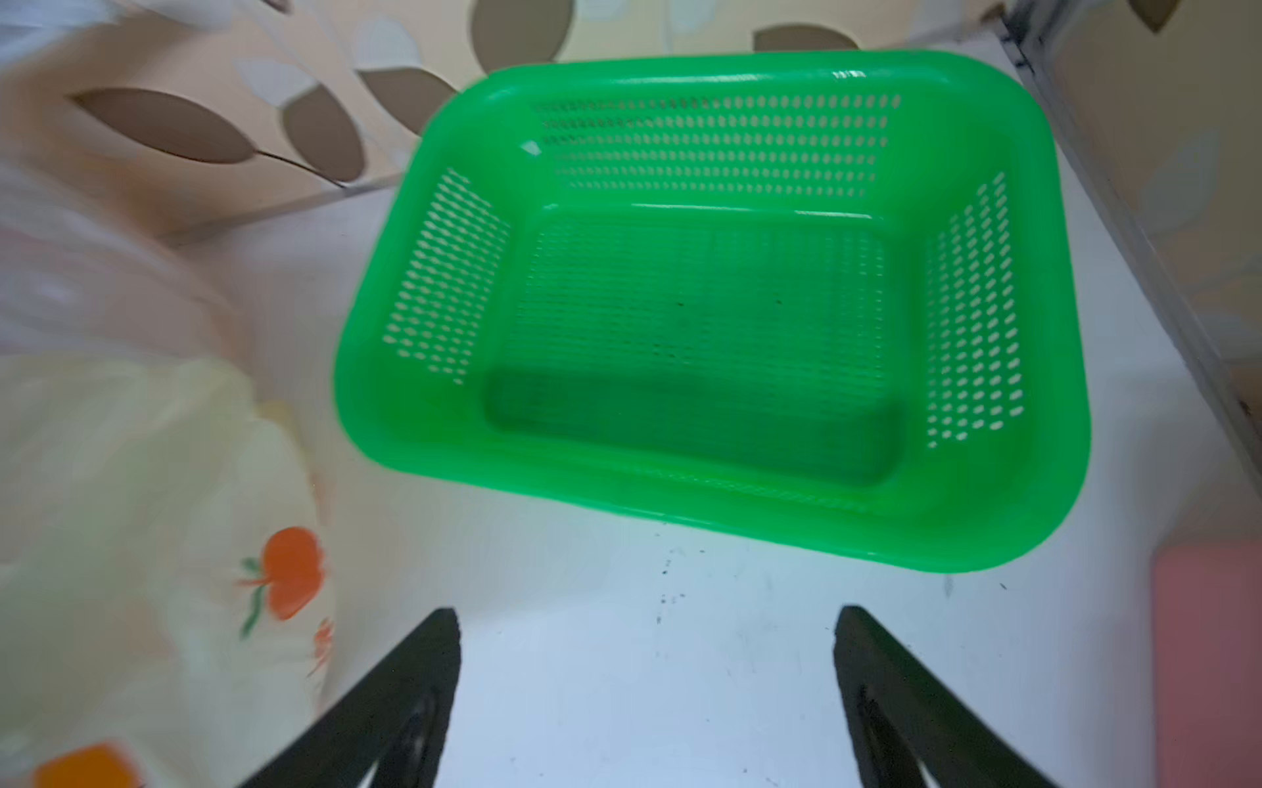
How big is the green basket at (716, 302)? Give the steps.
Actual size ≈ 38.8 cm
Edge pixels: (392, 211), (1079, 338)
Apparent size = √((1079 − 392)² + (338 − 211)²) = 699 px
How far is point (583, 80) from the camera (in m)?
0.304
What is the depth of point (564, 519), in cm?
30.6
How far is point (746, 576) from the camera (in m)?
0.274
